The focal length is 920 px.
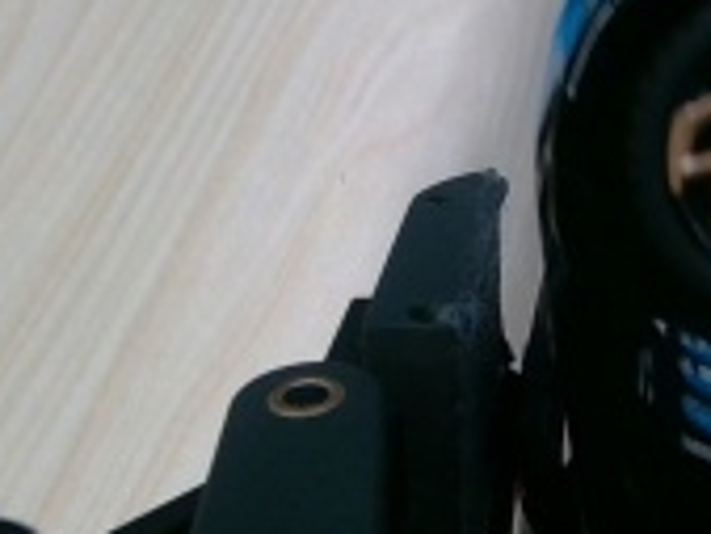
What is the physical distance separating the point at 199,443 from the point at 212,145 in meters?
0.075

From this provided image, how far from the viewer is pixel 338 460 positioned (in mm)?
66

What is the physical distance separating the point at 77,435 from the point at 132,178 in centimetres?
6.4

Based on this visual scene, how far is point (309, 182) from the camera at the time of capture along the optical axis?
0.752ft

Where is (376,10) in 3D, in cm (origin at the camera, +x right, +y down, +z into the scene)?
(0.6, -6.8, 24.3)

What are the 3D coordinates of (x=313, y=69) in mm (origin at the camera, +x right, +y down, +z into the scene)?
(-10, -52, 243)

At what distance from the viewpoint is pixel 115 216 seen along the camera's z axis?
0.806 feet

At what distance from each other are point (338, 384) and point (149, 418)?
0.154 meters

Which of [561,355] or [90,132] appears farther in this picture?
[90,132]

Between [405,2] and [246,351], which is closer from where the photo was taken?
[246,351]

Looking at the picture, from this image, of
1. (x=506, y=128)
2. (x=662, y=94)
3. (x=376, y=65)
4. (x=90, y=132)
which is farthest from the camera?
(x=90, y=132)

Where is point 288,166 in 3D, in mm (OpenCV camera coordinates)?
(-16, -25, 234)

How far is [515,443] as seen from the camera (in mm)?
85

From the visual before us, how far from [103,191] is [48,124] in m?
0.030

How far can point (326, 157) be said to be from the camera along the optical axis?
0.756 ft

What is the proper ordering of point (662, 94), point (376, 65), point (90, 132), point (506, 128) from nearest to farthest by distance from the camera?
1. point (662, 94)
2. point (506, 128)
3. point (376, 65)
4. point (90, 132)

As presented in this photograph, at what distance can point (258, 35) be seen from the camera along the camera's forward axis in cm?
25.3

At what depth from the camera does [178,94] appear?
0.834 feet

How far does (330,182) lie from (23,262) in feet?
0.262

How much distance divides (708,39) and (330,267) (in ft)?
0.519

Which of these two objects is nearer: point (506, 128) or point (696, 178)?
point (696, 178)

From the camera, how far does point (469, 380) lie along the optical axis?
76mm

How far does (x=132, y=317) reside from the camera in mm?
232
